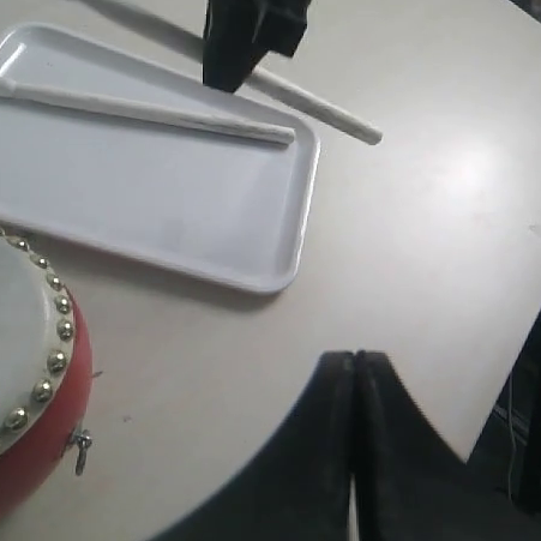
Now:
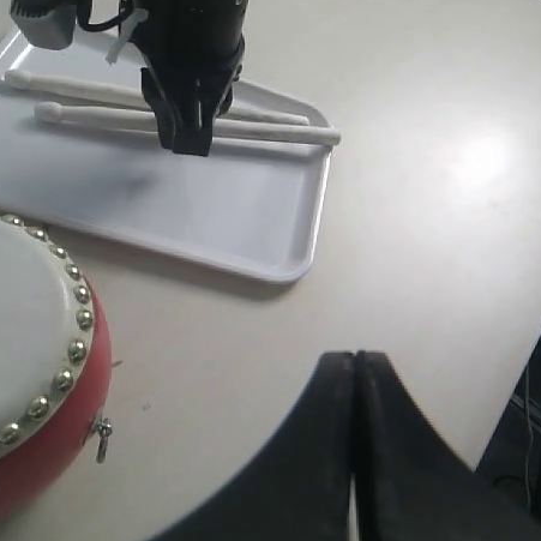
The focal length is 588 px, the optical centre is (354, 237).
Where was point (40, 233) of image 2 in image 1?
[21, 242]
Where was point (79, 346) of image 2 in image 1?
[59, 357]
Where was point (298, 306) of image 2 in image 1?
[282, 317]
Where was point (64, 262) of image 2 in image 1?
[45, 272]
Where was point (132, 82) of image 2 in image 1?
[115, 90]
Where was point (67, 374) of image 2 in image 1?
[47, 386]
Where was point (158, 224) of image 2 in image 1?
[142, 234]
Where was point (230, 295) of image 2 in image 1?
[214, 305]
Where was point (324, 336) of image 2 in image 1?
[311, 346]
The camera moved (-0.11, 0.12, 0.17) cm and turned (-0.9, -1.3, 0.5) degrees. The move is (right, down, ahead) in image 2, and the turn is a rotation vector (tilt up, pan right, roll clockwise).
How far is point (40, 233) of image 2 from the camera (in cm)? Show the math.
Same point in image 1: (21, 242)
Lens distortion: small
With the camera's turn undone = (21, 242) rotated by (0.9, 1.3, -0.5) degrees = (38, 236)
Parallax in y = 236 − 233 = 3 px, too small to triangulate
Estimated depth ≈ 26.5 cm
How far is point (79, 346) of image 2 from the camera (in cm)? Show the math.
Same point in image 1: (59, 357)
Lens distortion: small
With the camera's turn undone = (59, 357) rotated by (0.9, 1.3, -0.5) degrees = (77, 349)
Parallax in y = 349 − 346 = 3 px, too small to triangulate
Estimated depth ≈ 24.3 cm
